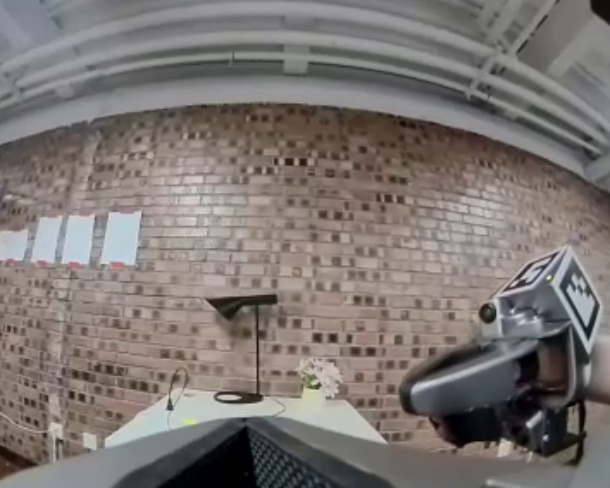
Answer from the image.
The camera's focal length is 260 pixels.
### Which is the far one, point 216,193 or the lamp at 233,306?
Point 216,193, I'd say.

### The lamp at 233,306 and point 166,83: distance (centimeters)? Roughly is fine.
It's about 158 centimeters.

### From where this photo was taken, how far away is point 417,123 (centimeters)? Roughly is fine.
I'd say 165 centimeters.

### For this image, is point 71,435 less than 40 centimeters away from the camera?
Nope.

